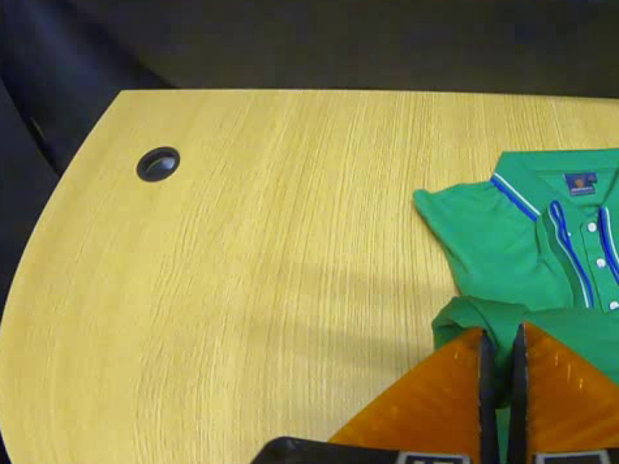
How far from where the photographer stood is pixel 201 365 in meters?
0.369

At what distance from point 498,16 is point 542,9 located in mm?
42

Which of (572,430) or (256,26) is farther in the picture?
(256,26)

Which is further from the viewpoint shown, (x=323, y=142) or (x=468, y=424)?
(x=323, y=142)

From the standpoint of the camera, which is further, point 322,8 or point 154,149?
point 154,149

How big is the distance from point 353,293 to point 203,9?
0.342 metres

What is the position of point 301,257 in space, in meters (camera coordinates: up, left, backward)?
(-0.026, 0.008, -0.391)

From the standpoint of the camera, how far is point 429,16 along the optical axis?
0.320m

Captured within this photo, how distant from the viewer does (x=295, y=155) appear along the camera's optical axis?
1.473ft

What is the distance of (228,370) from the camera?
1.176 feet

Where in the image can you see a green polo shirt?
[581,237]

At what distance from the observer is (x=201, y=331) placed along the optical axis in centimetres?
38.5

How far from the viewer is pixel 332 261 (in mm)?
380

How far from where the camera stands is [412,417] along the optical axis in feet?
0.323

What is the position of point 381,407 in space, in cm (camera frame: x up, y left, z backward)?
(-5.4, -1.4, -10.6)

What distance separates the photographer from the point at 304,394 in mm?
328

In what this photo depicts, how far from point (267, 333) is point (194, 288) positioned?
95mm

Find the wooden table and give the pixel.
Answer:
[241,276]
